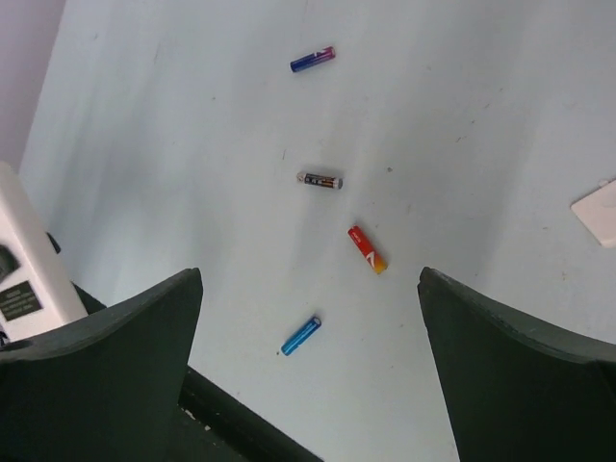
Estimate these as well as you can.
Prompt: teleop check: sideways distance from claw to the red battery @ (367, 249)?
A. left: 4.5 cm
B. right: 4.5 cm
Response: B

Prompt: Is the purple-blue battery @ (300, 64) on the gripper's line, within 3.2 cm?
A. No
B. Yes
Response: A

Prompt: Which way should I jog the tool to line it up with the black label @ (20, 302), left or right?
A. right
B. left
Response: B

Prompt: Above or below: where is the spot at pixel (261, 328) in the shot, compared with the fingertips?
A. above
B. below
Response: B

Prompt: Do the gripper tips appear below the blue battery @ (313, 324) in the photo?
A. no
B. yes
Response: A

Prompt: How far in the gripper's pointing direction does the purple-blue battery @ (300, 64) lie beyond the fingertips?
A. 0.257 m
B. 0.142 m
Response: A

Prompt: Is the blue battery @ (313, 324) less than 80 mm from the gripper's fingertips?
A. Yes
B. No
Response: B

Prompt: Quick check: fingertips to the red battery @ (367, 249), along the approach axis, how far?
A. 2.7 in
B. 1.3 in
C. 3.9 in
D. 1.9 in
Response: C

